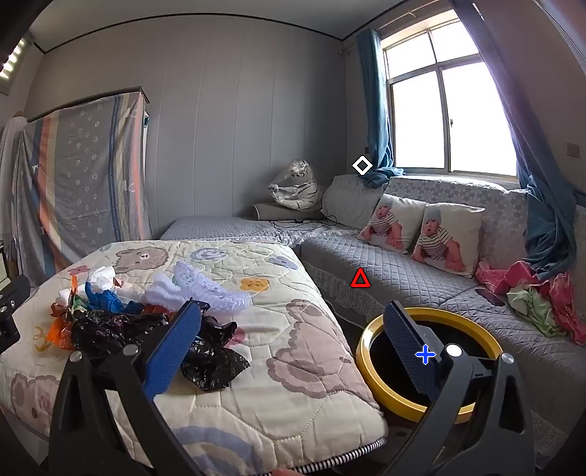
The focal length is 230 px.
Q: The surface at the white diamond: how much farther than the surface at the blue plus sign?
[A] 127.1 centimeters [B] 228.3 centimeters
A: [B]
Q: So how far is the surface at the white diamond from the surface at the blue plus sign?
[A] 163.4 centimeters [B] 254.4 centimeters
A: [B]
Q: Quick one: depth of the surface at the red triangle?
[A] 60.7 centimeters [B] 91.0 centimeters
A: [B]
